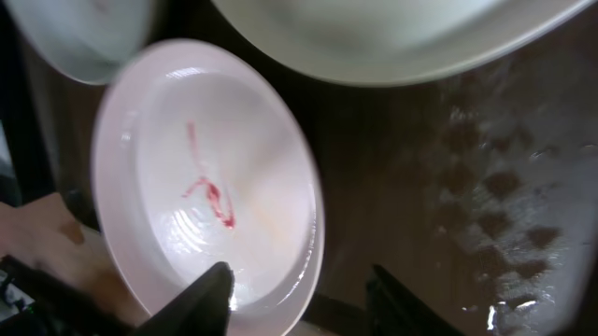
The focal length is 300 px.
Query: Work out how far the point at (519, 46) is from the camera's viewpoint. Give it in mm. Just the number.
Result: 110
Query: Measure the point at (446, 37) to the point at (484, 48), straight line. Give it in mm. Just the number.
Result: 18
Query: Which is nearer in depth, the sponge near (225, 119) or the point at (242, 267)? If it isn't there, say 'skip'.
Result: skip
